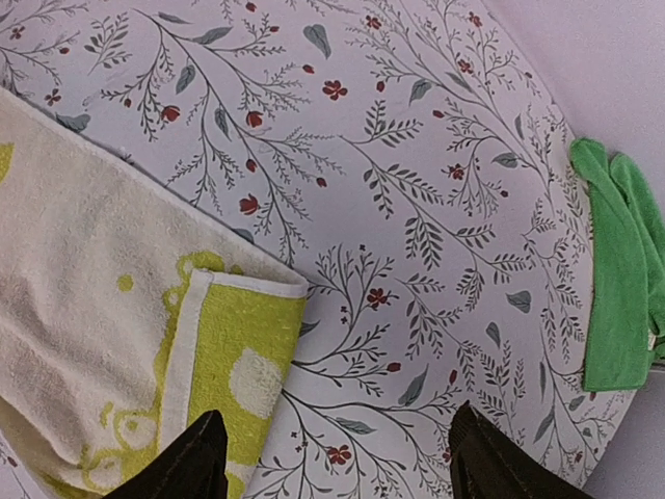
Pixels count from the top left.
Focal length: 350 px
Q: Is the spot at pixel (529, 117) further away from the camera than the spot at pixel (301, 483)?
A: yes
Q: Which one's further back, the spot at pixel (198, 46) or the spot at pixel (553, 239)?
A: the spot at pixel (553, 239)
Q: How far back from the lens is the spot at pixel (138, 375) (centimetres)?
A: approximately 17.0 centimetres
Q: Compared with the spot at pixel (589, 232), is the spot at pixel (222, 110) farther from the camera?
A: no
